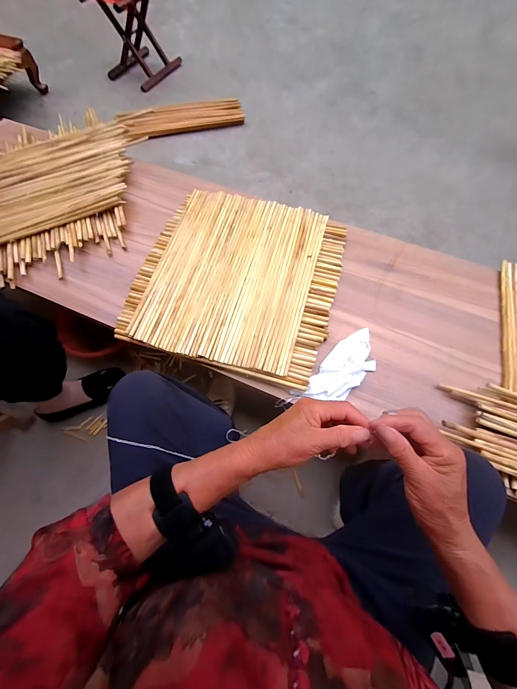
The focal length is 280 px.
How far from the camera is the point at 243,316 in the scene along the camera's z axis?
23.52 inches

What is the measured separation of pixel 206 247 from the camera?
2.177ft

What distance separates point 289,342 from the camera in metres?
0.570

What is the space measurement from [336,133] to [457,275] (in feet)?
3.018

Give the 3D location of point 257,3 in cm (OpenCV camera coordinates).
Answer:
(-0.5, -190.2, 155.3)

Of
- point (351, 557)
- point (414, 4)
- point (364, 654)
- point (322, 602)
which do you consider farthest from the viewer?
point (414, 4)

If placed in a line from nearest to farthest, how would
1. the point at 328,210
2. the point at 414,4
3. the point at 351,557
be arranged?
the point at 351,557, the point at 328,210, the point at 414,4

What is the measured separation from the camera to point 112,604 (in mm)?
228

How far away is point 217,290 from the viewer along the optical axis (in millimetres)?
621

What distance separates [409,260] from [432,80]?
3.984 ft

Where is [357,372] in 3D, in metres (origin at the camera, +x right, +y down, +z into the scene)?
(0.198, 0.057, 0.558)

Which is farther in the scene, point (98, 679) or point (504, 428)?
point (504, 428)

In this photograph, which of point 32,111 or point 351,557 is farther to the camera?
point 32,111

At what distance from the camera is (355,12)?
4.976ft

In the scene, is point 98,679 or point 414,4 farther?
point 414,4

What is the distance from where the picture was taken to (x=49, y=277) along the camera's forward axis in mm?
656

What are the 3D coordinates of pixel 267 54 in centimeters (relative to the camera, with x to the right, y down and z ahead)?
(4.5, -146.2, 140.3)

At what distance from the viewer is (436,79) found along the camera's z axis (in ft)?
4.089

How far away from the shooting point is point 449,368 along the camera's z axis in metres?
0.563

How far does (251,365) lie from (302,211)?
426mm

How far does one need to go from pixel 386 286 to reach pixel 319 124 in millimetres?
1023

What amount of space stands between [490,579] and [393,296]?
1.708 ft

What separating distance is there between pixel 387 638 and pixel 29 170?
3.766 feet
